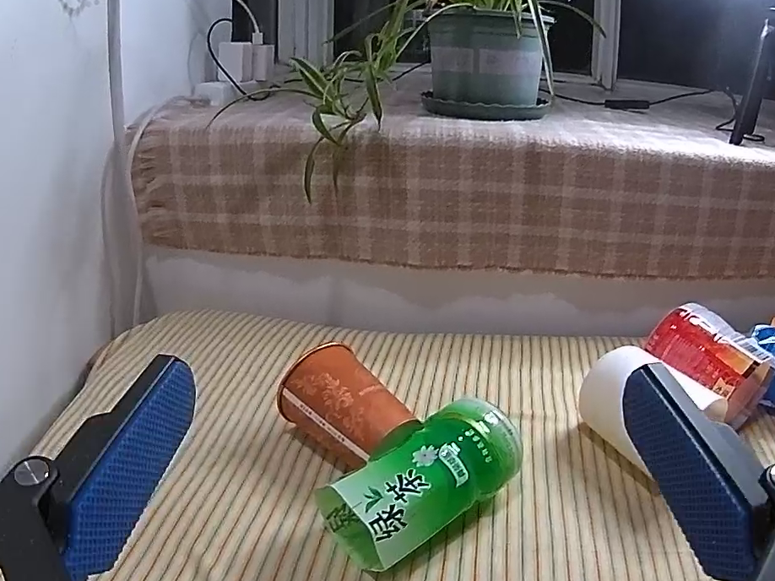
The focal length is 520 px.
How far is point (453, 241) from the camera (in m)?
0.484
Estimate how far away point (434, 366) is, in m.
0.440
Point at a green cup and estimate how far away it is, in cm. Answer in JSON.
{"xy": [436, 469], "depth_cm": 25.8}
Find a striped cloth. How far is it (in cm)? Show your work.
Location: (587, 191)
Endpoints: (517, 270), (524, 123)
Apparent span = sqrt((524 - 517)^2 + (270 - 123)^2) = 147 px
Actual span ≈ 13.9 cm
Depth = focal length * actual span / apparent span = 520 * 13.9 / 147 = 49.2 cm
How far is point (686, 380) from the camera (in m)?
0.315
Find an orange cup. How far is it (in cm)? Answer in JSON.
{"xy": [328, 397], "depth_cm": 31.8}
